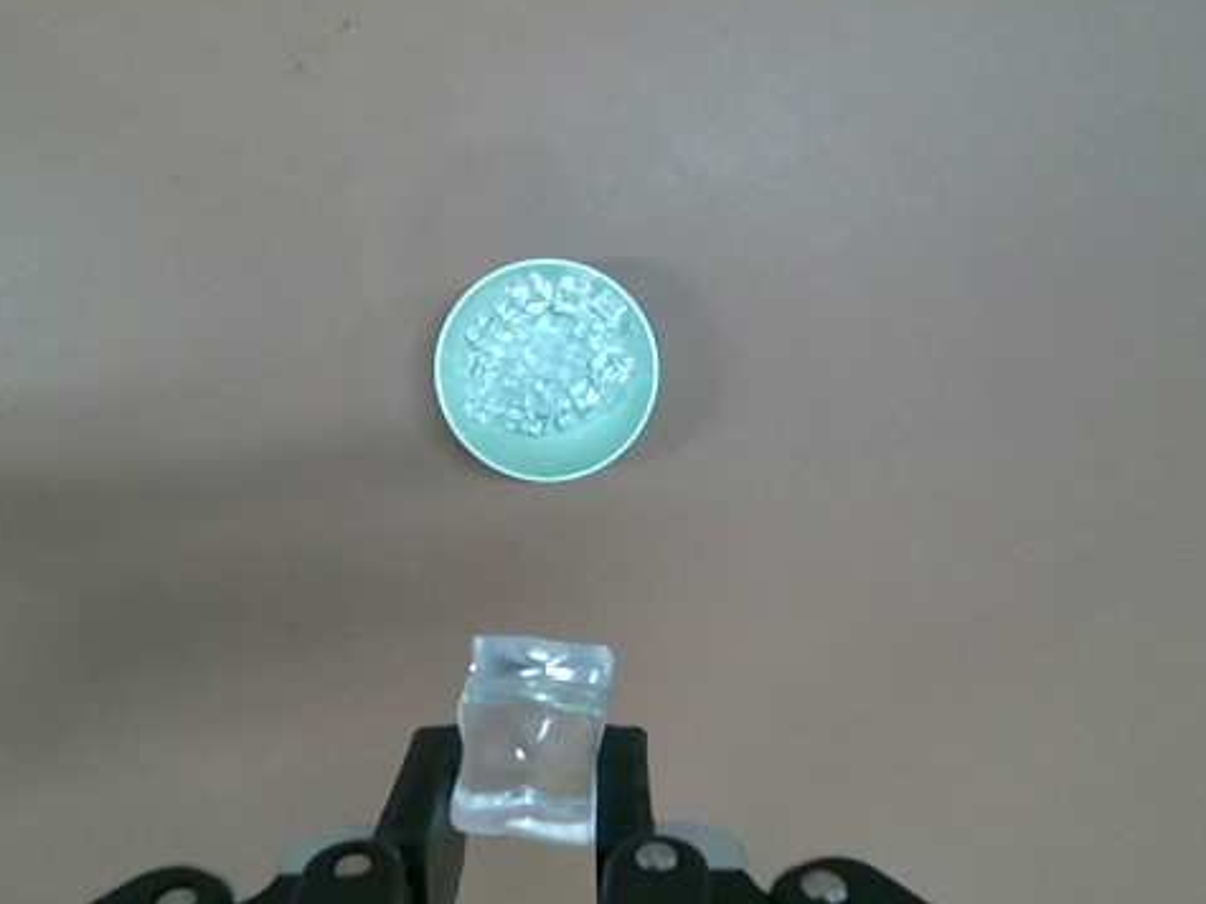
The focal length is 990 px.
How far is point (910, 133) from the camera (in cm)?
61.4
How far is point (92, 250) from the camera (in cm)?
62.6
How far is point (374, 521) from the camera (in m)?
0.66
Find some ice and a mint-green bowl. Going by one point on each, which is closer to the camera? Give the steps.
Ice: pixel (531, 712), depth ≈ 15.6 cm
Mint-green bowl: pixel (562, 455), depth ≈ 61.8 cm
Depths: 15.6 < 61.8
Closer to the camera: ice
